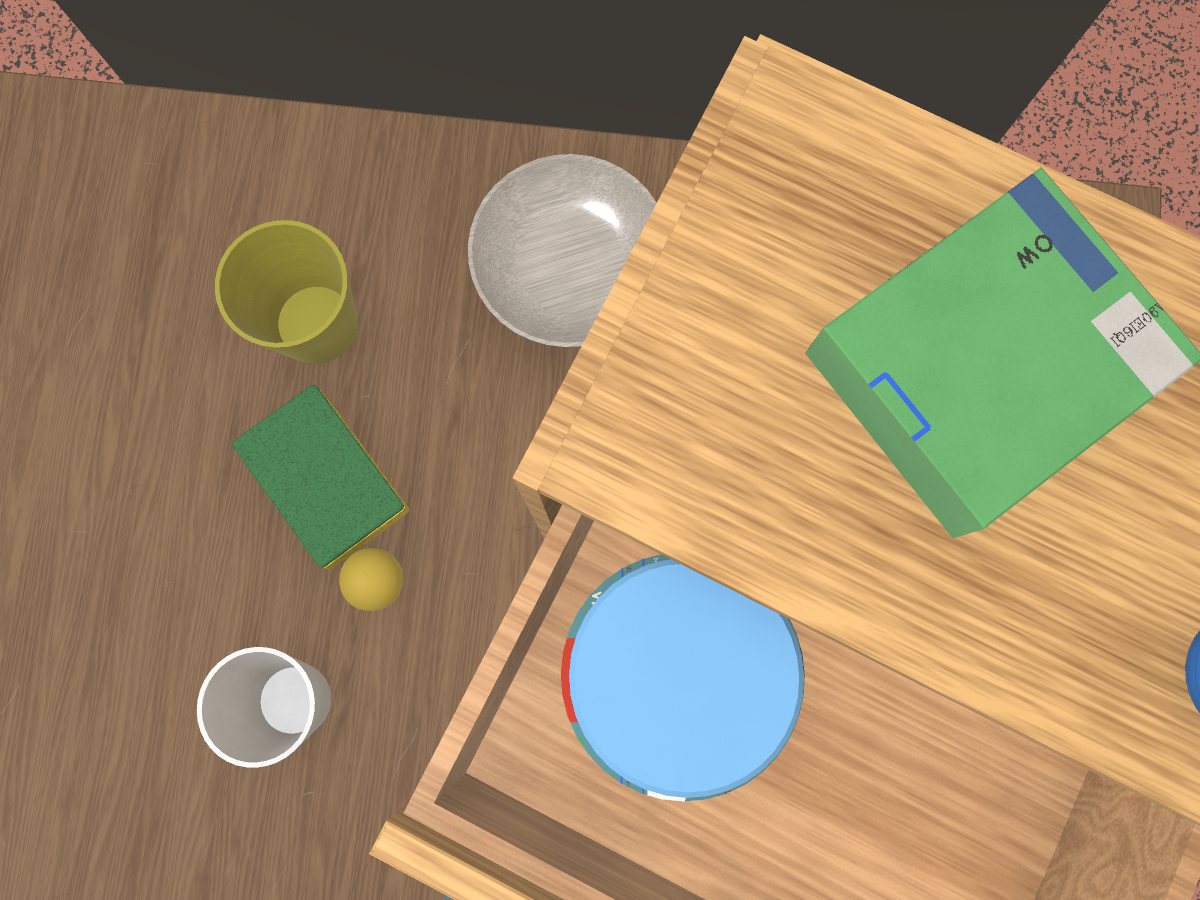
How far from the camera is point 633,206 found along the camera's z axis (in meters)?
0.820

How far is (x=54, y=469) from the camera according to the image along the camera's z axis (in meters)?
0.805

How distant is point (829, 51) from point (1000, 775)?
2.755 feet

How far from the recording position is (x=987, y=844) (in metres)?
0.492

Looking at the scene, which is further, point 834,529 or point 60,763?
point 60,763

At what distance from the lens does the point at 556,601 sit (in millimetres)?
509

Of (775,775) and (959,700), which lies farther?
(775,775)

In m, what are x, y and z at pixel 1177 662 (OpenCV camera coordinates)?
(0.191, 0.070, 0.375)

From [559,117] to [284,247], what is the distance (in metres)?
0.653

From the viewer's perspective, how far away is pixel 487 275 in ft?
2.659

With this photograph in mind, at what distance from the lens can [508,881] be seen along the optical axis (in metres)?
0.381

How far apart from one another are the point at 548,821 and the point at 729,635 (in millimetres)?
148

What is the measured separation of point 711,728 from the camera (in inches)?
15.09

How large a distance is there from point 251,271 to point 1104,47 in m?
1.496

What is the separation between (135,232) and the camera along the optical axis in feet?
2.739

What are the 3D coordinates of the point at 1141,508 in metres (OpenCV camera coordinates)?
(0.183, 0.020, 0.384)
